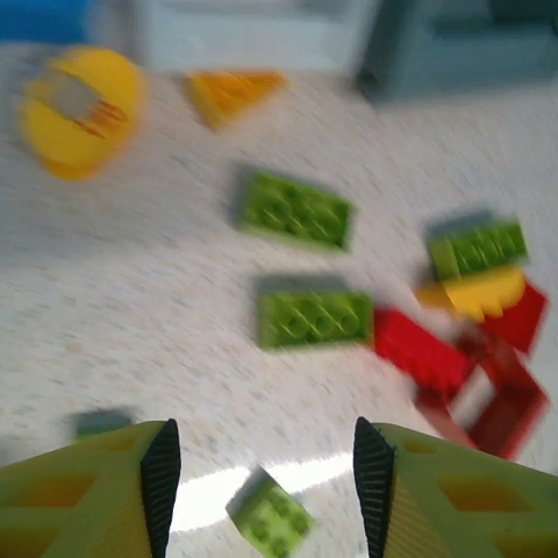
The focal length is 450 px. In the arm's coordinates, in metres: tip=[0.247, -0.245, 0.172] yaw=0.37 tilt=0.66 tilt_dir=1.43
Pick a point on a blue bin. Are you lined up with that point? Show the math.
Blue bin: pixel (56, 22)
Spot straight below the gripper: (162, 366)
Offset right in the picture ≈ -0.057 m
Offset up in the picture ≈ 0.157 m
Picture right, in the arm's axes = (cos(yaw), sin(yaw)) = (cos(0.37), sin(0.37)) = (0.932, 0.362)
Picture up, in the arm's axes = (-sin(yaw), cos(yaw)) = (-0.362, 0.932)
Move = offset right * picture right + offset up * picture up = -0.057 * (0.932, 0.362) + 0.157 * (-0.362, 0.932) = (-0.110, 0.126) m
New position = tip + move = (0.247, -0.245) + (-0.110, 0.126) = (0.137, -0.119) m
Length of the move = sqrt((-0.110)^2 + 0.126^2) = 0.167 m
Lined up (within 0.02 m)? 0.167 >= 0.02, so no
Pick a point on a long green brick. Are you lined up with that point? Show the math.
Long green brick: pixel (283, 208)
Spot straight below the gripper: (162, 366)
Offset right in the picture ≈ 0.061 m
Offset up in the picture ≈ 0.087 m
Picture right, in the arm's axes = (cos(yaw), sin(yaw)) = (cos(0.37), sin(0.37)) = (0.932, 0.362)
Picture up, in the arm's axes = (-sin(yaw), cos(yaw)) = (-0.362, 0.932)
Move = offset right * picture right + offset up * picture up = 0.061 * (0.932, 0.362) + 0.087 * (-0.362, 0.932) = (0.025, 0.103) m
New position = tip + move = (0.247, -0.245) + (0.025, 0.103) = (0.272, -0.142) m
Length of the move = sqrt(0.025^2 + 0.103^2) = 0.106 m
Lined up (within 0.02 m)? 0.106 >= 0.02, so no
